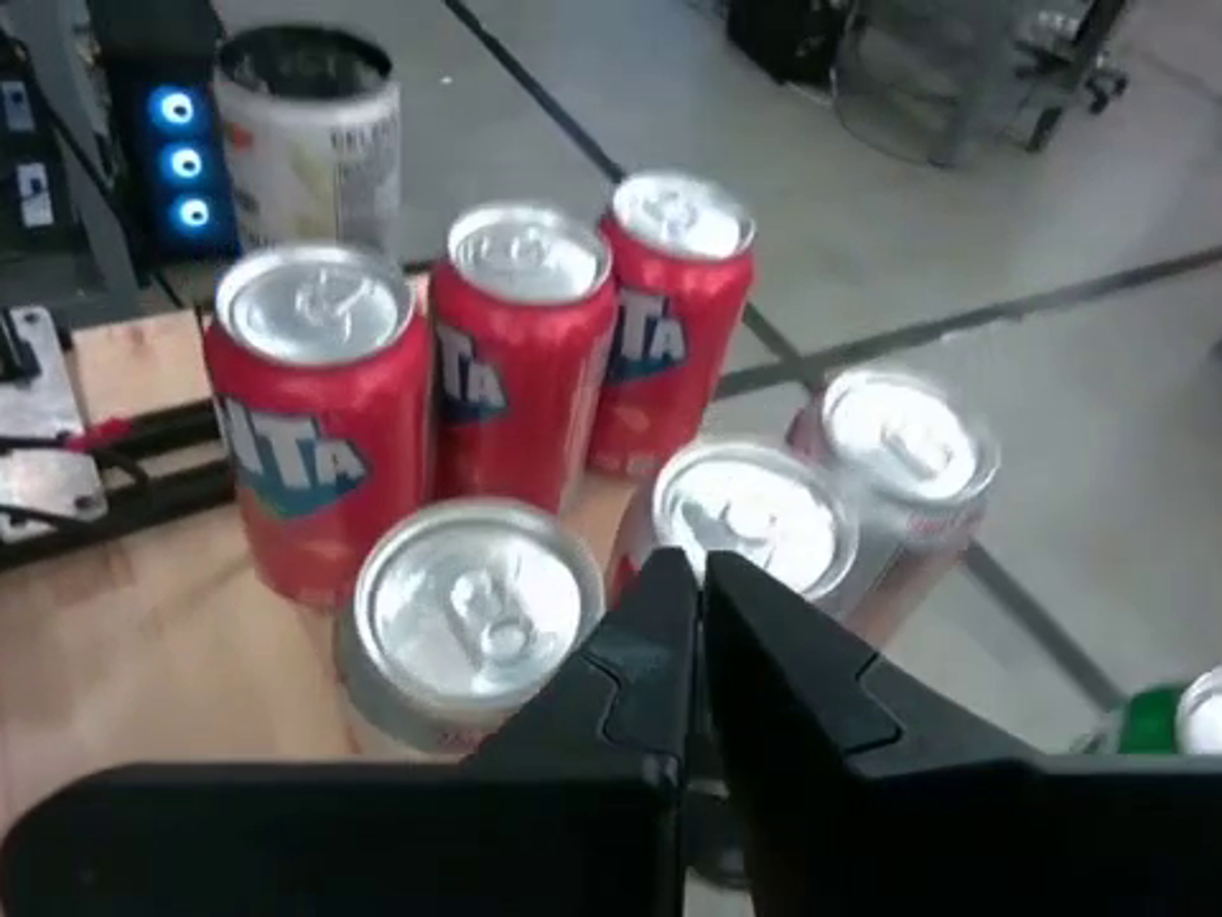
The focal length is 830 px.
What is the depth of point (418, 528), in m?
0.192
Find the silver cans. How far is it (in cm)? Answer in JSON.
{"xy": [479, 599], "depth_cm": 18.2}
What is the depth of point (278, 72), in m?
0.254
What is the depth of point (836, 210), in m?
2.632
